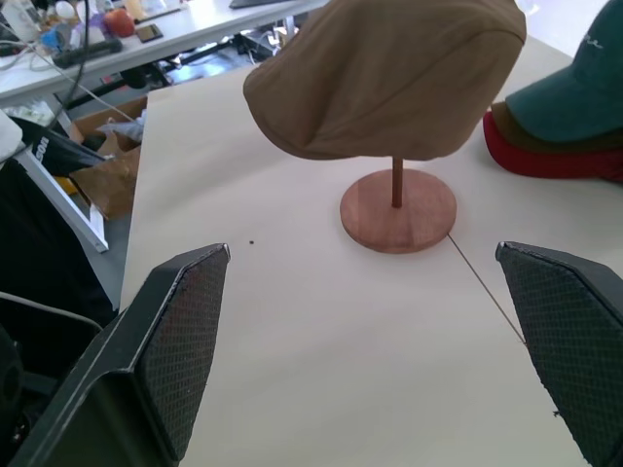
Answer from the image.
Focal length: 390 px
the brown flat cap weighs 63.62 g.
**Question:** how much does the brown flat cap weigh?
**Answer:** 63.62 g

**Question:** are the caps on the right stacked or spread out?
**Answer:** stacked on top of each other

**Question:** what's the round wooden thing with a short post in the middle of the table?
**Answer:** it's a small wooden hat stand.

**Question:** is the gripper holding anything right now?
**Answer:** no, the gripper is open and isn't holding anything.

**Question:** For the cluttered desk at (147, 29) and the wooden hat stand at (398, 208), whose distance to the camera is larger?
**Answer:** The cluttered desk

